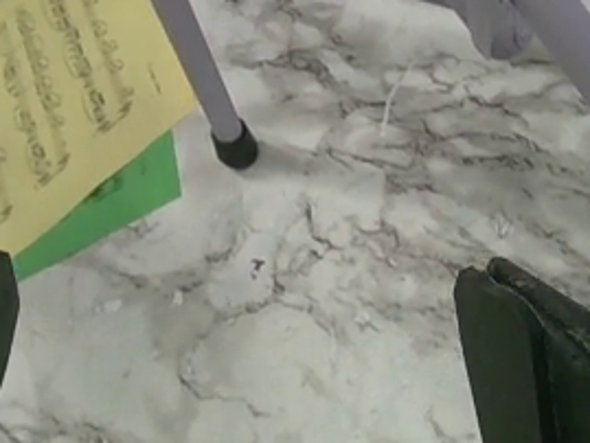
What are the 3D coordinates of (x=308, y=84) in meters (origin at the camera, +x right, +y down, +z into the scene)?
(0.006, -0.067, 0.416)

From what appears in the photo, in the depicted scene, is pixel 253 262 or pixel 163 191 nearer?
pixel 253 262

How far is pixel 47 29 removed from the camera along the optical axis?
0.549 m

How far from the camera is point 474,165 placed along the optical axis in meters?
0.354

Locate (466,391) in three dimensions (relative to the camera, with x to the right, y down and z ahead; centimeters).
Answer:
(6.3, 6.3, 32.6)

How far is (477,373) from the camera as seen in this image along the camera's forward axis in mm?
141

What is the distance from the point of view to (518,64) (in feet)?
1.174

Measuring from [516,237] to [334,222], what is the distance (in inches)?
3.26

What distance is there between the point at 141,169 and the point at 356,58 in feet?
0.435

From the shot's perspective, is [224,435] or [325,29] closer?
[224,435]

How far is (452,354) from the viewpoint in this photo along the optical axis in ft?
1.093

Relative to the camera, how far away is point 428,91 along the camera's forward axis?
1.241 ft

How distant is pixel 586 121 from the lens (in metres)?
0.335

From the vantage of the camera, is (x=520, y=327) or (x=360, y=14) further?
(x=360, y=14)

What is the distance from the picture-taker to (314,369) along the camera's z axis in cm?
36.3

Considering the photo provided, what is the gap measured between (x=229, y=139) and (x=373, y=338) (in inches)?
4.47

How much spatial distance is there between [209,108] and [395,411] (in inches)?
5.79

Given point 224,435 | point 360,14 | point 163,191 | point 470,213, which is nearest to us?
point 470,213

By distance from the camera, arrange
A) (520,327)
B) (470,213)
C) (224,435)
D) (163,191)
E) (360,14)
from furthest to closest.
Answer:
(163,191) > (360,14) > (224,435) > (470,213) > (520,327)

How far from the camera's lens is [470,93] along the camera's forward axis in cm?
36.6

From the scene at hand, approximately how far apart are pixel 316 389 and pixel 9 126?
289 mm

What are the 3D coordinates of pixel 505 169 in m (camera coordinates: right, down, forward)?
(0.084, -0.021, 0.346)

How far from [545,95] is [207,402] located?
0.196m
